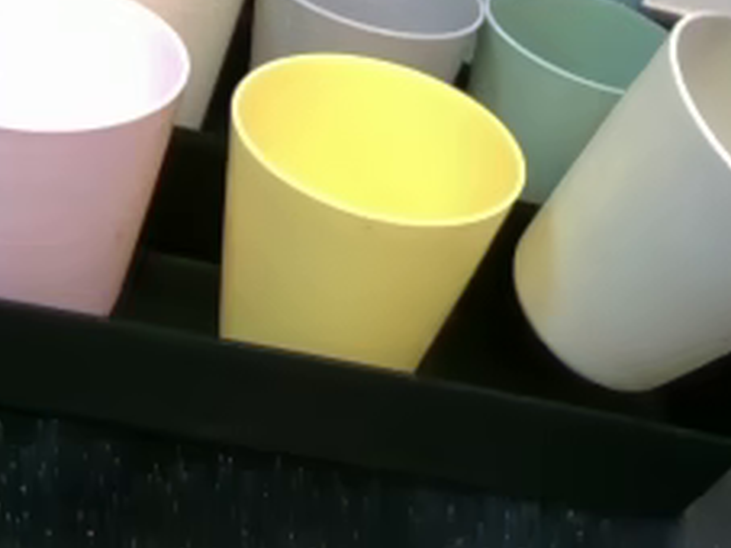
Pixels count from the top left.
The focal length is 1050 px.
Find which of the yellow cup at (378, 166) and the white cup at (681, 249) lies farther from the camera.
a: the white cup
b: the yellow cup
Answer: b
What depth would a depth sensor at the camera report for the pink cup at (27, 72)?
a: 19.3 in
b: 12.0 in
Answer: b
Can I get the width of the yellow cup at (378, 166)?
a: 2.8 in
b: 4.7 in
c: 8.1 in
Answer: a
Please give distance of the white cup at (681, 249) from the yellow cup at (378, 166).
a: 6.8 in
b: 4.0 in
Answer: b
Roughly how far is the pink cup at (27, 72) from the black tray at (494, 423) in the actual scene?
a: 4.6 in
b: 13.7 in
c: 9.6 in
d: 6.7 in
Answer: d
